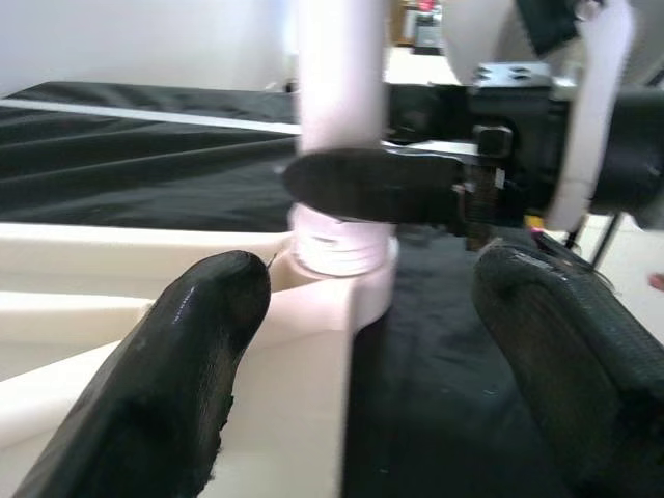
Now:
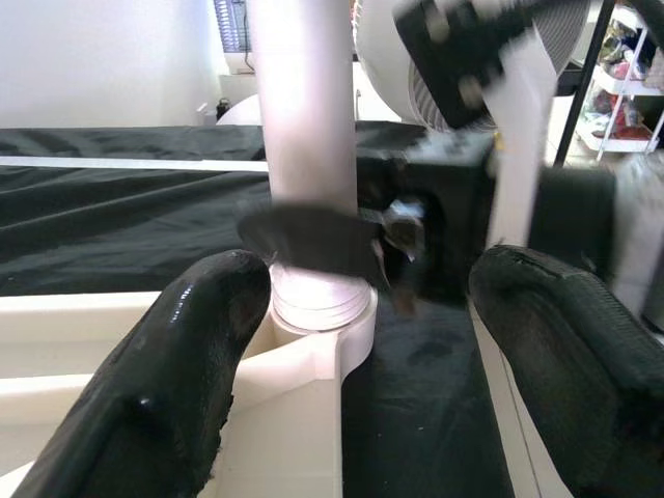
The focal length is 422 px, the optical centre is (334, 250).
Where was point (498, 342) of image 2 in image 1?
on the gripper
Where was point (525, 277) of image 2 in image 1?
on the gripper
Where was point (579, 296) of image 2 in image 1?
on the gripper
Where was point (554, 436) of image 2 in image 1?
on the gripper
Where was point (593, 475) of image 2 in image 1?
on the gripper
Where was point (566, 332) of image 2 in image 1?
on the gripper
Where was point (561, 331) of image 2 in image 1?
on the gripper
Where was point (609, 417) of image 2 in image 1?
on the gripper
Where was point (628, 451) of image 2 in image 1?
on the gripper
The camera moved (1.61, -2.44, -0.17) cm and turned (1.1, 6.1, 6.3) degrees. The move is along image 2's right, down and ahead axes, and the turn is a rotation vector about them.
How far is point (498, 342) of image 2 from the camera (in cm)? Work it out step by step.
Match in image 1: it moves with the camera, so can't triangulate
Depth ≈ 9.2 cm
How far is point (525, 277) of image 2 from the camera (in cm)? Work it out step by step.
Match in image 1: it moves with the camera, so can't triangulate
Depth ≈ 7.7 cm
